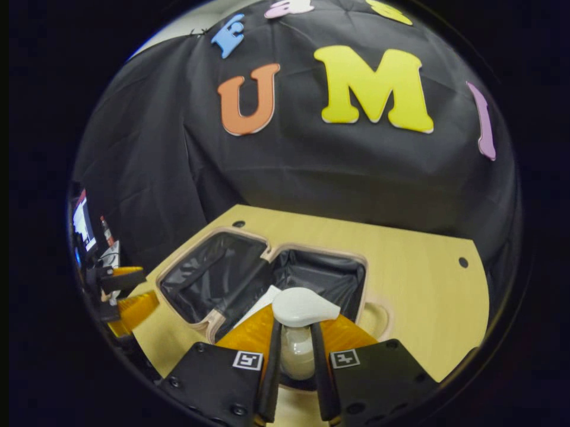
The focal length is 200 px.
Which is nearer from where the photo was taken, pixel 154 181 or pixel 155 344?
pixel 155 344

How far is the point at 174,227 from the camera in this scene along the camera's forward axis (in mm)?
656

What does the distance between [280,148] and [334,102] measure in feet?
0.805

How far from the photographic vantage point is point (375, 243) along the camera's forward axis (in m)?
0.517

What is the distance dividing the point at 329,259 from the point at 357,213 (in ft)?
1.061

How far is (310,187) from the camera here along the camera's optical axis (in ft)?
2.142

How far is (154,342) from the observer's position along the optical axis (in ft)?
0.856

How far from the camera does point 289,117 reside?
0.548 m

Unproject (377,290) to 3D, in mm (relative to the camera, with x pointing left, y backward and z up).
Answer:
(-207, -365, -189)

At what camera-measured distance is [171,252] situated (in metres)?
0.668

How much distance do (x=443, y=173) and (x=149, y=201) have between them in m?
0.993

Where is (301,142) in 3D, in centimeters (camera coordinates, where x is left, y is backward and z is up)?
(-5.2, -58.1, 25.9)

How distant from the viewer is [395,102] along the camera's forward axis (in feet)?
1.373

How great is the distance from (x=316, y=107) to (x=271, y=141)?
0.632ft

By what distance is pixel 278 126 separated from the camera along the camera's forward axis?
57.2 cm

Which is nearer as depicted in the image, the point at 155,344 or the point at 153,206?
the point at 155,344

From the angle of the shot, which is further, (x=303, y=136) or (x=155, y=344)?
(x=303, y=136)
